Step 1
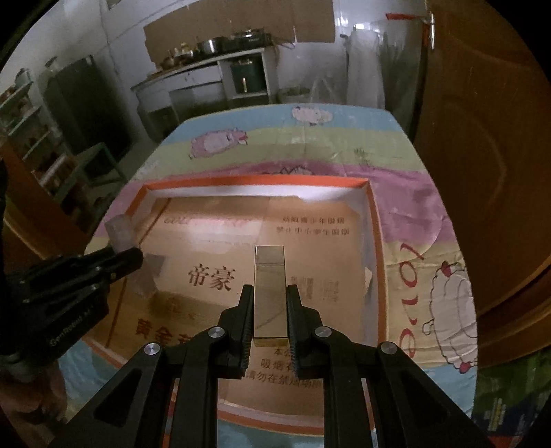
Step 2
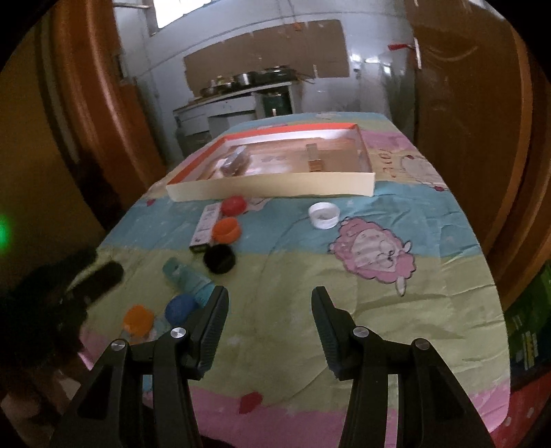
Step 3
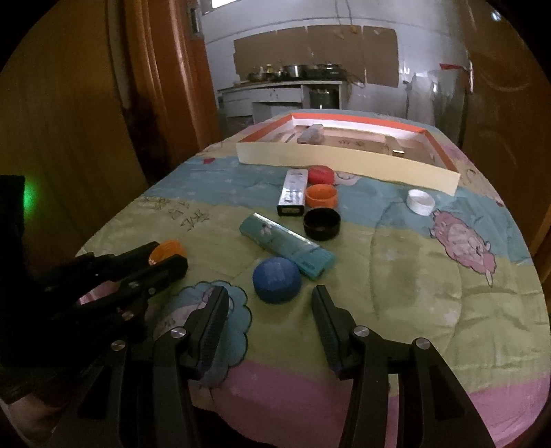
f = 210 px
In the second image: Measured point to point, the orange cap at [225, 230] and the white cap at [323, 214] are 10.1 centimetres apart.
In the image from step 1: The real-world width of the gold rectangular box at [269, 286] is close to 1.7 centimetres.
